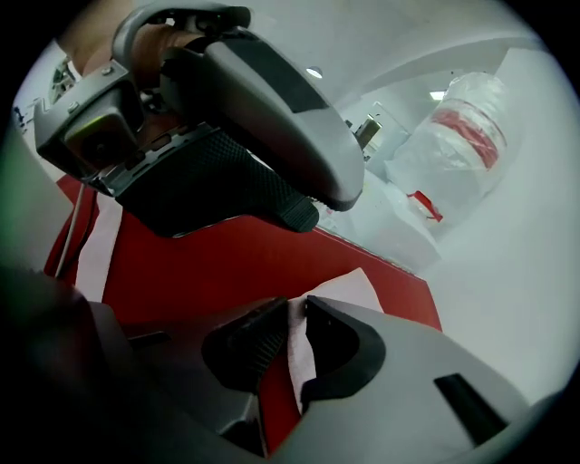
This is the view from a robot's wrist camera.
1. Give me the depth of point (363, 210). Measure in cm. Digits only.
28.8
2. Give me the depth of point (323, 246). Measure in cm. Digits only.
17.7
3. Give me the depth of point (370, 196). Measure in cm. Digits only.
28.8
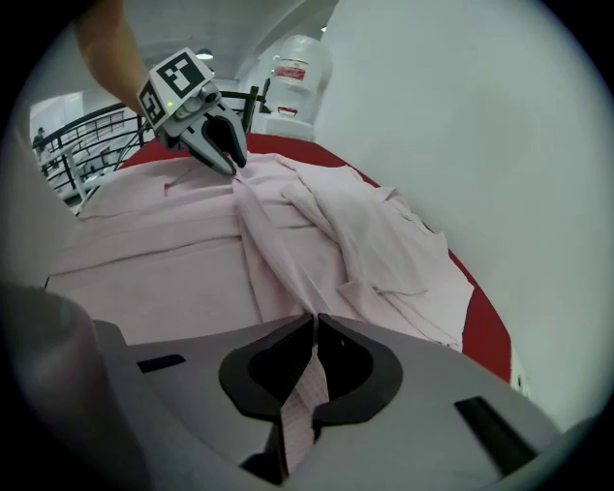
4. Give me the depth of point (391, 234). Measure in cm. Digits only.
23.7
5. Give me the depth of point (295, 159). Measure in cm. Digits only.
41.9
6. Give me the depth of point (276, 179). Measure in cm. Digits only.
26.9
